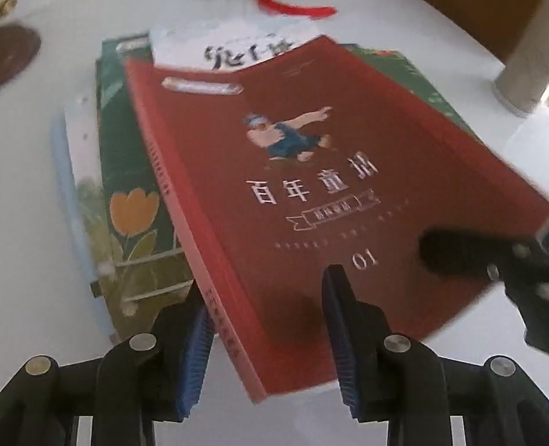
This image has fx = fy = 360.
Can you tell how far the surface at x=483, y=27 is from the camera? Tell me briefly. Maybe 440 millimetres.
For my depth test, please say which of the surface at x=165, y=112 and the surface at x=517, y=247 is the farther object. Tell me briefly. My answer is the surface at x=165, y=112.
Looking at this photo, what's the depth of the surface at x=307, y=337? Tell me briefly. 128 millimetres or so.
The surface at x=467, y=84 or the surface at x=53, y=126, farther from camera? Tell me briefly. The surface at x=467, y=84 lies farther out.
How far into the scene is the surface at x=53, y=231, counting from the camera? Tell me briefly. Its depth is about 216 millimetres.
